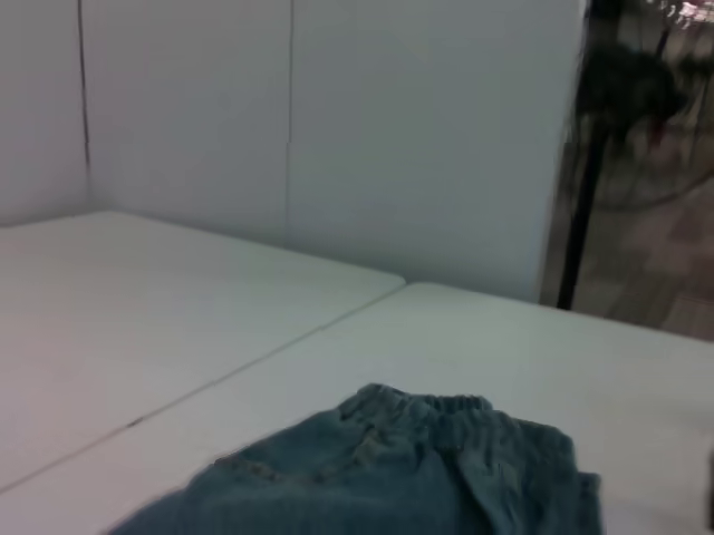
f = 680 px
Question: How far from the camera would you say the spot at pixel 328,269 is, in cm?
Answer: About 92.1 cm.

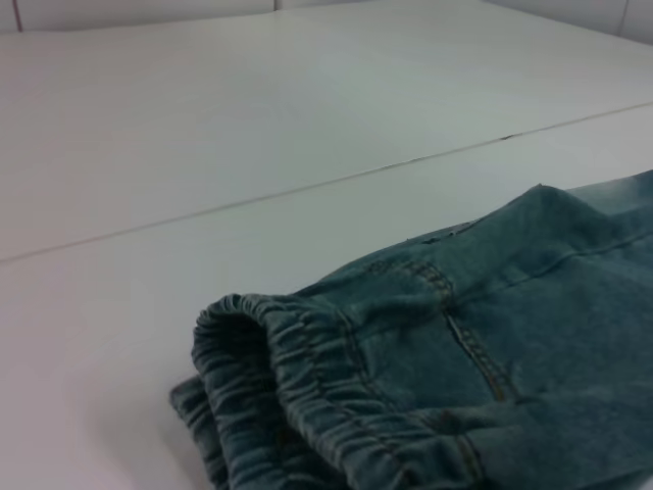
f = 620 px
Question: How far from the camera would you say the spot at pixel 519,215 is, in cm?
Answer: About 40.2 cm.

